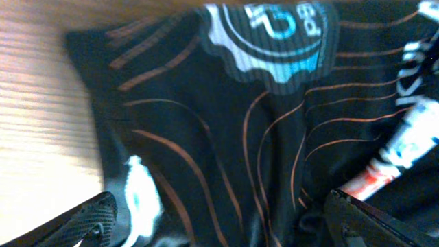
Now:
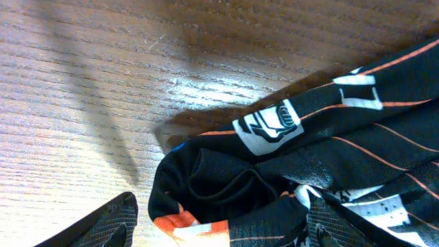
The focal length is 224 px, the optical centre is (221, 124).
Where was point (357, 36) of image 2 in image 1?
out of view
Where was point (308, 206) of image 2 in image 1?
moved
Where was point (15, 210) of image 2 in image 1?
out of view
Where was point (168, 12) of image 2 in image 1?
out of view
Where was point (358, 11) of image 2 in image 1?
out of view
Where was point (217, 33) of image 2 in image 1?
out of view
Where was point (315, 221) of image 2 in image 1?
on the gripper
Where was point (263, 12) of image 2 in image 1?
out of view
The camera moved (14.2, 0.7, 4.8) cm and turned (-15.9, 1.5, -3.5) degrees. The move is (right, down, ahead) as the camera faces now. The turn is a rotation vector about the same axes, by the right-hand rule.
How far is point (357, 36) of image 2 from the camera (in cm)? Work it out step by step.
Same point in image 1: out of view, so can't triangulate
Depth ≈ 6.6 cm
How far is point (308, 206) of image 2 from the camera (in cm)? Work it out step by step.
Same point in image 1: it moved, so can't triangulate
Depth ≈ 8.5 cm
